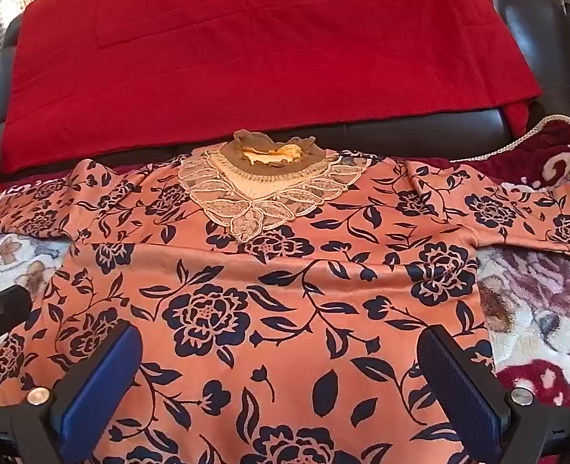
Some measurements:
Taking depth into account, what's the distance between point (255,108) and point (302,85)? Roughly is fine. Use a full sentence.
The Euclidean distance from point (255,108) to point (302,85) measures 4 inches.
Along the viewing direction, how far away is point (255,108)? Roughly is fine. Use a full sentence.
Point (255,108) is at a depth of 22 inches.
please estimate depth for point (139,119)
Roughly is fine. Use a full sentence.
The z-distance from the camera to point (139,119) is 23 inches.
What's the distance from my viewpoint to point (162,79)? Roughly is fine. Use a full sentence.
Along the camera's viewing axis, point (162,79) is 22 inches out.
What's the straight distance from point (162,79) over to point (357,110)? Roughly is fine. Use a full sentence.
Measured in 3D, the distance from point (162,79) to point (357,110) is 15 inches.
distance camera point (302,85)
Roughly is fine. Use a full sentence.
From the lens, point (302,85) is about 22 inches away.
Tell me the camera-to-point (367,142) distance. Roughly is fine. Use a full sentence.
Looking through the camera, point (367,142) is about 23 inches away.
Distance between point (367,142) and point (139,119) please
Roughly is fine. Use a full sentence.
The straight-line distance between point (367,142) and point (139,119) is 17 inches.
